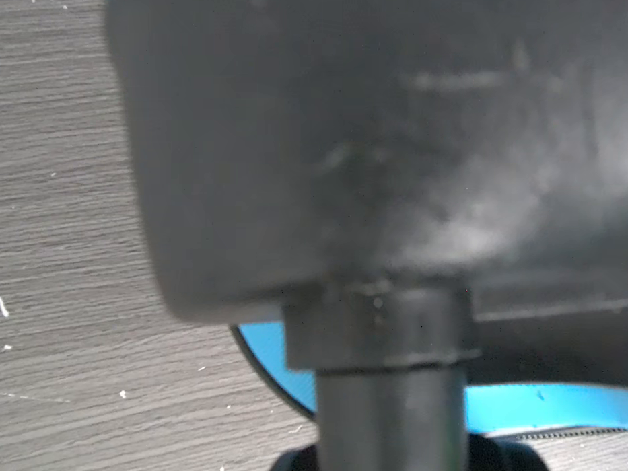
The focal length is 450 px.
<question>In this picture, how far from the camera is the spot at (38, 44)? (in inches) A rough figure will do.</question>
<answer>11</answer>
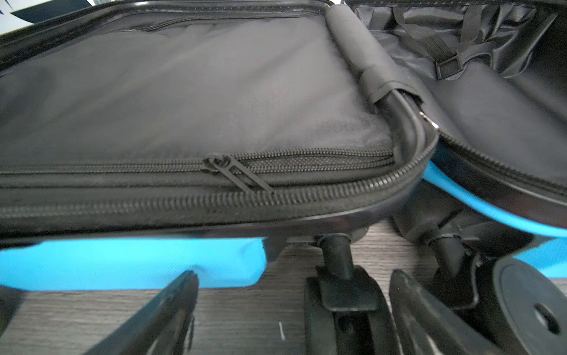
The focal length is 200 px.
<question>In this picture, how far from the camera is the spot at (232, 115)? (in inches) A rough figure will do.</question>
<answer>5</answer>
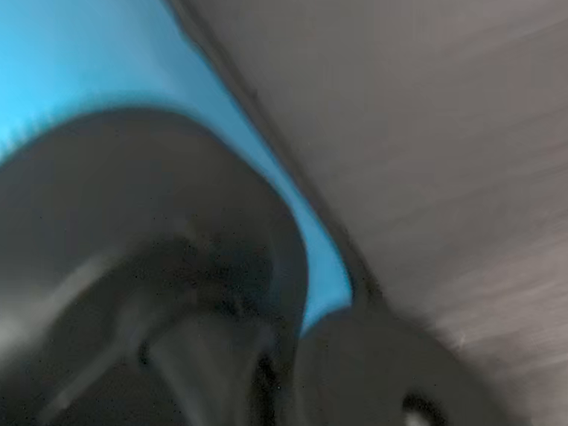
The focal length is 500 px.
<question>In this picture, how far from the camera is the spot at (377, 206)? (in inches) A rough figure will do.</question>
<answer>12</answer>
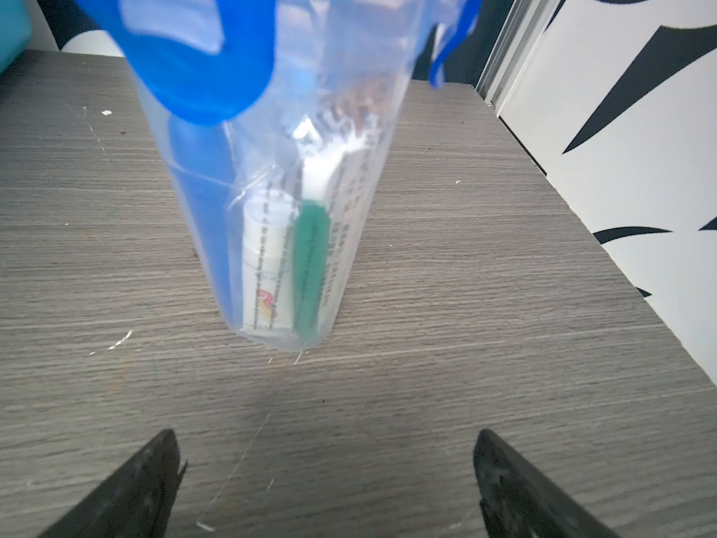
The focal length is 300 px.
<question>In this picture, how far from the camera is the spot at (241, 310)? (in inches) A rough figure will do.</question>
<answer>5</answer>
